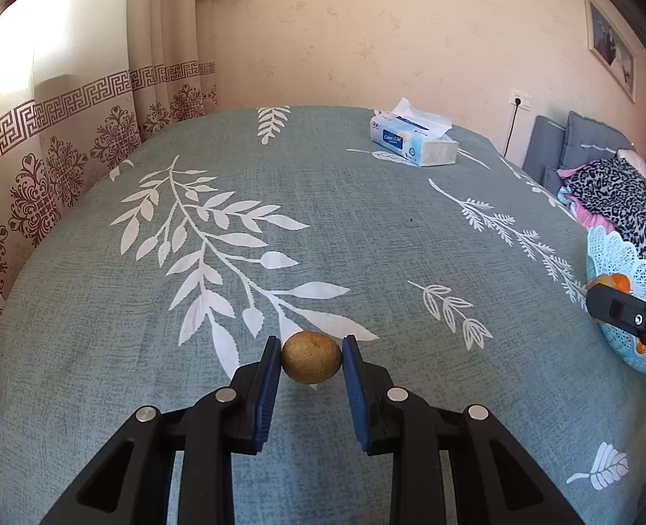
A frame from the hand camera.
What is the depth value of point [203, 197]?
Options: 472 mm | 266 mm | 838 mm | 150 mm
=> 266 mm
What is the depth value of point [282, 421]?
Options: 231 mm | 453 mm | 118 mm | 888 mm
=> 118 mm
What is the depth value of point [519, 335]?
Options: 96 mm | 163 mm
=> 163 mm
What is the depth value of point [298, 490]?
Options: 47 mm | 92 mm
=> 92 mm
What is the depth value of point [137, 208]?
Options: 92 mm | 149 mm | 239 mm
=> 239 mm
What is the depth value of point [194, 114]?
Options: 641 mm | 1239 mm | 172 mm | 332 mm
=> 641 mm
